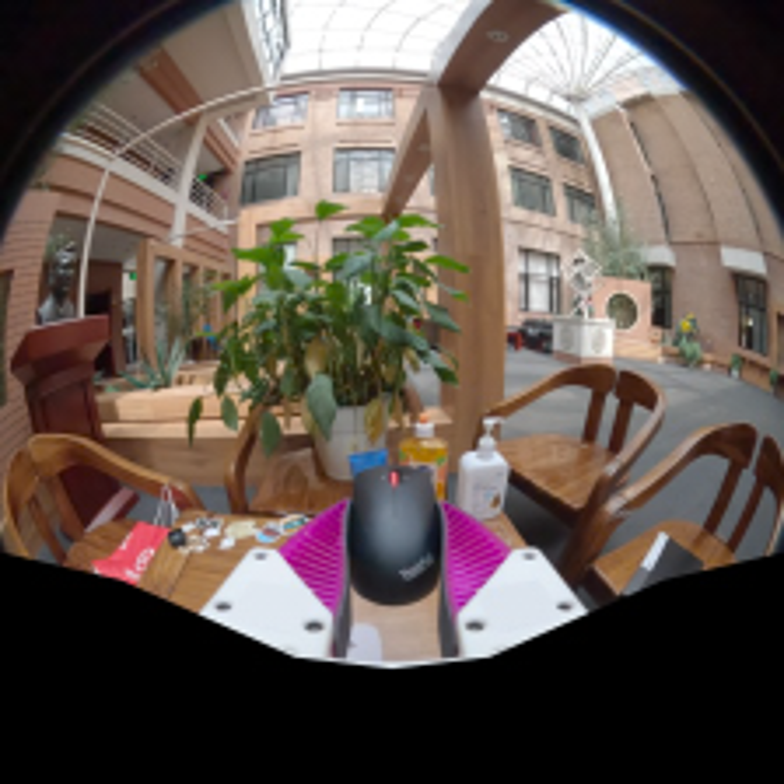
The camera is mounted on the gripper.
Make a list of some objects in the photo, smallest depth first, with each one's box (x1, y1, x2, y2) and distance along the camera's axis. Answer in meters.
- orange liquid bottle: [399, 413, 448, 500]; 0.483 m
- blue packet: [350, 448, 388, 480]; 0.491 m
- blue packet: [256, 522, 284, 542]; 0.500 m
- white pump bottle: [458, 416, 511, 522]; 0.504 m
- wooden chair: [483, 364, 665, 584]; 0.928 m
- wooden chair: [224, 385, 424, 514]; 1.062 m

